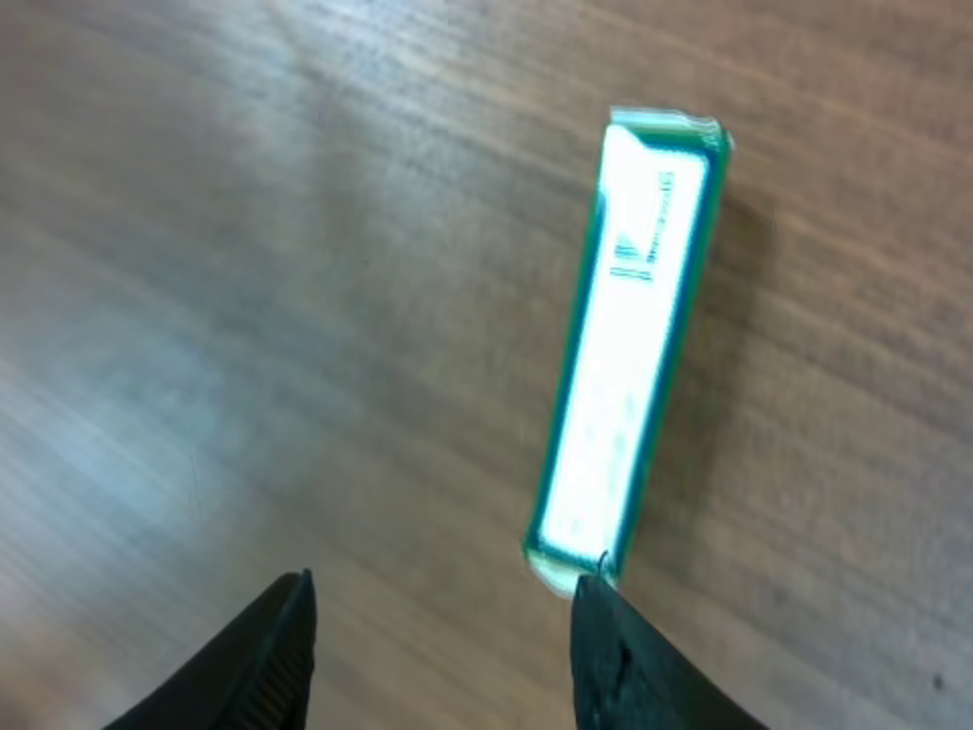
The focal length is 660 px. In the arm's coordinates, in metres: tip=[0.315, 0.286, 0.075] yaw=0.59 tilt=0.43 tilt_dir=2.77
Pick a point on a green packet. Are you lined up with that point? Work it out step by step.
Green packet: at (665, 149)
Going straight down, the gripper lands at: (522, 467)
Offset right in the image ≈ 0.031 m
Offset up in the image ≈ 0.074 m
Image right, in the arm's axes = (cos(yaw), sin(yaw)) = (cos(0.59), sin(0.59)) = (0.831, 0.556)
Image up, in the arm's axes = (-sin(yaw), cos(yaw)) = (-0.556, 0.831)
Move = offset right × image right + offset up × image up = 0.031 × (0.831, 0.556) + 0.074 × (-0.556, 0.831) = (-0.015, 0.079) m
Goal = tip + move = (0.315, 0.286) + (-0.015, 0.079) = (0.300, 0.365) m
Length of the move = √((-0.015)² + 0.079²) = 0.080 m
Lined up (within 0.02 m)? 0.080 ≥ 0.02, so no
